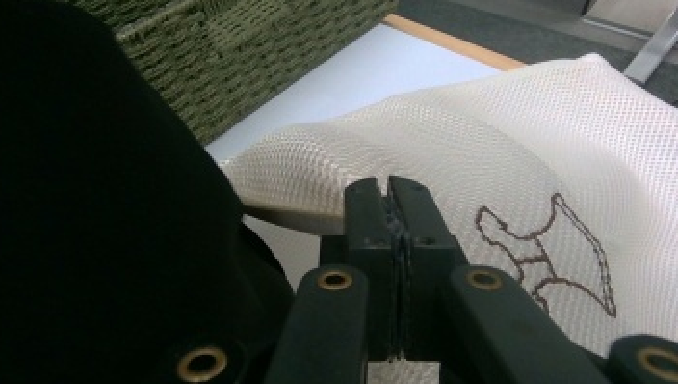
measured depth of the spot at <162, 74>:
32 cm
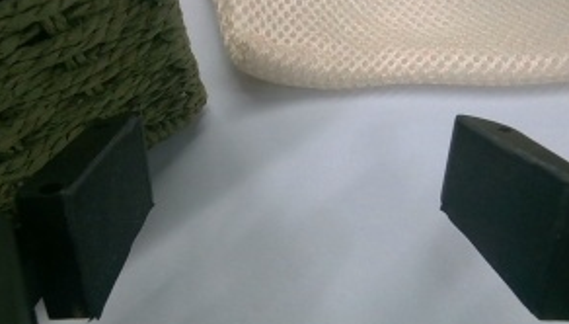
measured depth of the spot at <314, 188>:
14 cm
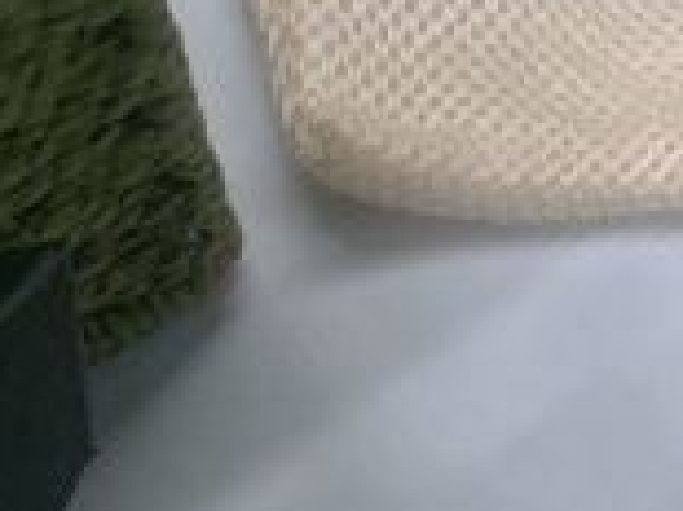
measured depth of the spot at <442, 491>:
13 cm
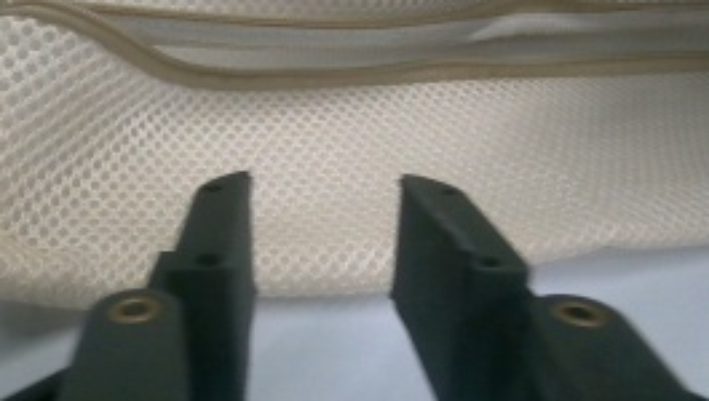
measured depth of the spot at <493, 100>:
21 cm
